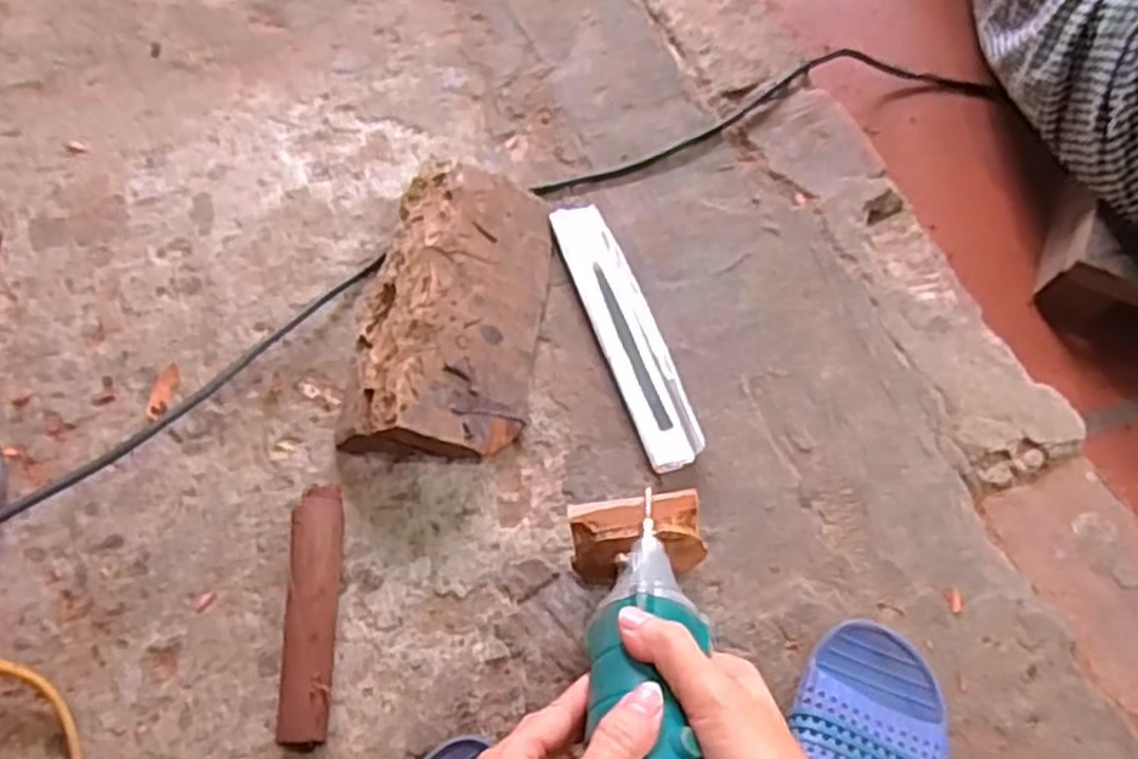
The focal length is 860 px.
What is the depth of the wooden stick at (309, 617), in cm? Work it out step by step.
Opposite edges: (322, 485), (300, 751)
Physical span ≈ 16.0 cm
Span in pixels = √((322 - 300)² + (751 - 485)²) = 267 px
Distance = focal length · physical span / span in pixels = 860 · 16.0 / 267 = 51.5 cm
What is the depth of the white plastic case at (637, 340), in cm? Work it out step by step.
Opposite edges: (573, 206), (684, 467)
Physical span ≈ 20.1 cm
Span in pixels = √((684 - 573)² + (467 - 206)²) = 284 px
Distance = focal length · physical span / span in pixels = 860 · 20.1 / 284 = 60.9 cm
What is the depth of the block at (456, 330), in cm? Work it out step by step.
Opposite edges: (490, 172), (425, 453)
Physical span ≈ 19.6 cm
Span in pixels = √((490 - 425)² + (453 - 172)²) = 288 px
Distance = focal length · physical span / span in pixels = 860 · 19.6 / 288 = 58.5 cm
